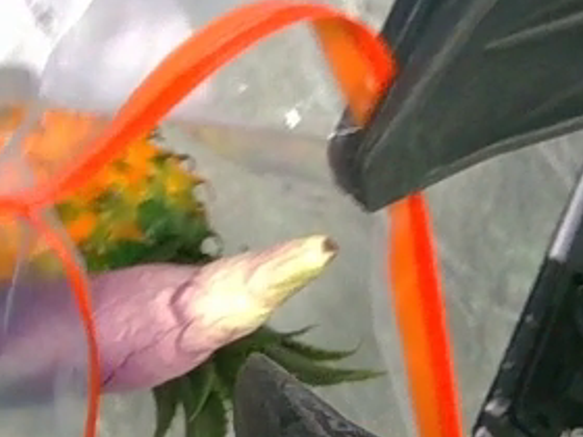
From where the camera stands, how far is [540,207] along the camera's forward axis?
23.99 inches

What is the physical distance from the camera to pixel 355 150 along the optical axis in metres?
0.181

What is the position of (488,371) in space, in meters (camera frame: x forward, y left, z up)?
(0.537, -0.107, -0.087)

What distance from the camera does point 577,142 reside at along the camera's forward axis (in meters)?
0.650

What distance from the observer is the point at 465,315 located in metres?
0.544

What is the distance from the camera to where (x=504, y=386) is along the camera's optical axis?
0.536m

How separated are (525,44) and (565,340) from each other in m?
0.407

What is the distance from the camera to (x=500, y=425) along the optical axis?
1.718ft

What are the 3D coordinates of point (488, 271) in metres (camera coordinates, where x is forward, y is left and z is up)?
(0.566, -0.112, -0.032)

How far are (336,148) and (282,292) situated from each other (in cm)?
4.6

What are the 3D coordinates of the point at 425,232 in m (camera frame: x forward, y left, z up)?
(0.206, -0.028, -0.003)

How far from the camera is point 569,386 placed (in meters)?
0.551

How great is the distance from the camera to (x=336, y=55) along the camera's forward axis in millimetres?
178

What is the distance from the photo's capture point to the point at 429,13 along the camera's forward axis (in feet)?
0.585
